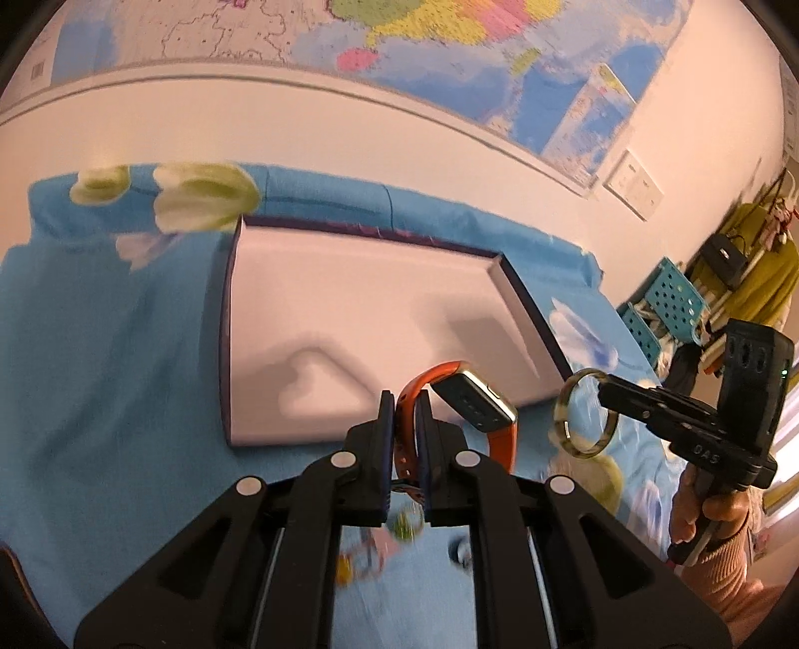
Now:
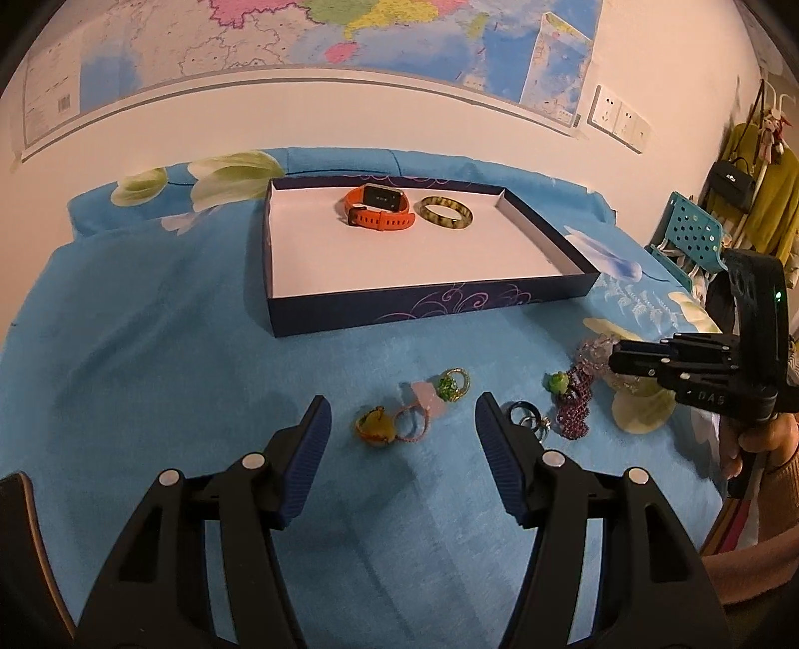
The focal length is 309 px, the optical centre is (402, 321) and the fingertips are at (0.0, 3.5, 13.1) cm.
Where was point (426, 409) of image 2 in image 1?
[381, 551]
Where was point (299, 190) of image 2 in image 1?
[274, 232]
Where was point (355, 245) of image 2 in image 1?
[328, 316]
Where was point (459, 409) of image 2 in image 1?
[412, 548]
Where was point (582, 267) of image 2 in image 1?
[558, 366]
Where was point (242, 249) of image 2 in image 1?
[199, 307]
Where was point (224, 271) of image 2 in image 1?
[179, 338]
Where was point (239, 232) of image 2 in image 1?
[198, 280]
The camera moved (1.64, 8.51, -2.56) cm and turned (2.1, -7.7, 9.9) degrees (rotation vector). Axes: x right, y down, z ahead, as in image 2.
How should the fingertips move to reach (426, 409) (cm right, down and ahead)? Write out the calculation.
Same point in image 1: (381, 551)
Lens distortion: too large to triangulate
Depth by eye: about 15.6 cm
Right of the camera: about 1.2 cm
Down from the camera: about 4.6 cm
From the fingertips = (right, down, depth) - fingertips = (1.2, 4.6, 15.6) - (0.0, 3.5, 13.1) = (1.2, 1.1, 2.5) cm
Between the fingers? no
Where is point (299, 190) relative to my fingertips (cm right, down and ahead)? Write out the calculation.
Same point in image 1: (274, 232)
Lens distortion: too large to triangulate
Depth by eye: about 28.6 cm
Right of the camera: about -10.6 cm
Down from the camera: about -13.6 cm
From the fingertips = (right, down, depth) - fingertips = (-10.6, -13.6, 28.6) - (0.0, 3.5, 13.1) = (-10.6, -17.1, 15.5) cm
Between the fingers? no
